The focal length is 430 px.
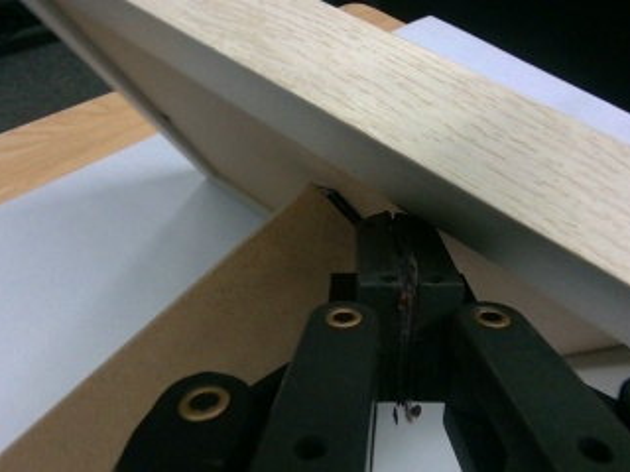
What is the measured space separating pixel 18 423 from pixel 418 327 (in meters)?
0.214

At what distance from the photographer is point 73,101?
1340 mm

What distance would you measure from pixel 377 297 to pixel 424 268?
11 mm

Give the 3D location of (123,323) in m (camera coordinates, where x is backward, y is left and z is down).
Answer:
(-0.241, 0.103, 0.048)

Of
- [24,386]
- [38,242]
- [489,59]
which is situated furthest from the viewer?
[489,59]

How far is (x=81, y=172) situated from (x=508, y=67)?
41.0 cm

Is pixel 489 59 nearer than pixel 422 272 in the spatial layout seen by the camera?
No

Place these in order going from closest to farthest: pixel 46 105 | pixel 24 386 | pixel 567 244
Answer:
1. pixel 567 244
2. pixel 24 386
3. pixel 46 105

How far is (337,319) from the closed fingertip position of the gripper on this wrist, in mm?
45

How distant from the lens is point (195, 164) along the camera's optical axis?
29.5 centimetres

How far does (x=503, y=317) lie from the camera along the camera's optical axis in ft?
0.233

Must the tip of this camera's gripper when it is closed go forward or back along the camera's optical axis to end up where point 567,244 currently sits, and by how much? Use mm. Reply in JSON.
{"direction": "back", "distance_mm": 29}

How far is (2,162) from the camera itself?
1.111ft

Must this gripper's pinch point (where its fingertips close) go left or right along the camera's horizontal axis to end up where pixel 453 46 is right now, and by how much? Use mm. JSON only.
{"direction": "right", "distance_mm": 133}

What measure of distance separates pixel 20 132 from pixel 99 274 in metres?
0.181

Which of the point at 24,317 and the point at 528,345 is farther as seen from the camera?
the point at 24,317

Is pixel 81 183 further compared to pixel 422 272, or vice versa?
pixel 81 183

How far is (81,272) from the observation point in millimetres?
260

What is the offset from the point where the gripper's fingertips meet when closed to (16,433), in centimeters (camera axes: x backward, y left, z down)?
(-9.4, 15.5, 8.3)

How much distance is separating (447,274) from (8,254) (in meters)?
0.277

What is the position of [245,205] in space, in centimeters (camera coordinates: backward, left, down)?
(-29.8, 4.7, -2.1)

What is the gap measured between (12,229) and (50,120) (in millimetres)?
132

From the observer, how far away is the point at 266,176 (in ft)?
0.747

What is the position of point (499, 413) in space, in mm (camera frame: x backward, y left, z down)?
(-56, -25, 24)

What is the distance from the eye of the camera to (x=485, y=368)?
60 millimetres

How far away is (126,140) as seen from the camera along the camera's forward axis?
0.361 m

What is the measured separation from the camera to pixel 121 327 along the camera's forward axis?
0.239 m
